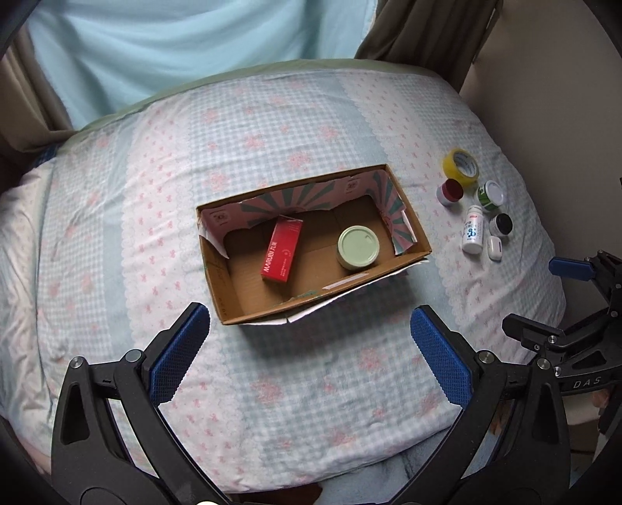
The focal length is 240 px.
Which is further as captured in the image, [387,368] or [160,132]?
[160,132]

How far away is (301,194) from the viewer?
0.37 m

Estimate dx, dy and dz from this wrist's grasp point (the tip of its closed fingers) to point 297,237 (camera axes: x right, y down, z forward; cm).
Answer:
(-2.0, -3.6, 24.7)

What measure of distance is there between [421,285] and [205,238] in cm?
37.9

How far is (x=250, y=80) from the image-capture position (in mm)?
547

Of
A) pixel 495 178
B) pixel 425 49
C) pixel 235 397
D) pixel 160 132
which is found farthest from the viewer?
pixel 425 49

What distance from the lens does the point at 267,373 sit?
0.33 m

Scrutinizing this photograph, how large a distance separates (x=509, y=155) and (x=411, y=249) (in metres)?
0.79

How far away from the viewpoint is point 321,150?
0.48 metres

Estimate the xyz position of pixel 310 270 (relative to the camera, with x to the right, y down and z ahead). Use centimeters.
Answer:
(-0.1, 5.5, 40.1)

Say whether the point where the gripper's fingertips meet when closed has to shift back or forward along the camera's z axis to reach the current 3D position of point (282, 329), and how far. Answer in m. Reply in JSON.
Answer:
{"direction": "forward", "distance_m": 0.231}

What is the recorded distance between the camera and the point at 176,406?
28.9 cm

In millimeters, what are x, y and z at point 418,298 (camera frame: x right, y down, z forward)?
(198, 112, 400)

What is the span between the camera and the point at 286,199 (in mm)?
376

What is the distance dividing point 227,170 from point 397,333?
17.58 inches

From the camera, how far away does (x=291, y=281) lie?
1.284ft

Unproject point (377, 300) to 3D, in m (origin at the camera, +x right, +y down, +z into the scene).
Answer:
(0.115, 0.108, 0.393)

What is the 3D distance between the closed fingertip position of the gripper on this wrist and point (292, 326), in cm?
25.9

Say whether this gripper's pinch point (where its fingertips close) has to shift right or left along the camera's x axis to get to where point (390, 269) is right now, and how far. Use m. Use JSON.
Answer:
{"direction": "right", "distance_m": 0.109}

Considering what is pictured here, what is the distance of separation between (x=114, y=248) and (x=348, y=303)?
18.87 inches

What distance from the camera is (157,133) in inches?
18.64

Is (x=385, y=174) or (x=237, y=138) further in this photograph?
(x=237, y=138)

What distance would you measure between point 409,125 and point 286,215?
1.372ft

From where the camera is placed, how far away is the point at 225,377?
32.4 cm

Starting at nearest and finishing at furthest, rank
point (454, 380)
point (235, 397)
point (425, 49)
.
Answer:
point (454, 380) → point (235, 397) → point (425, 49)

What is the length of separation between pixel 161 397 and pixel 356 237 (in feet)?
1.16

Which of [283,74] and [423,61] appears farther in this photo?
[423,61]
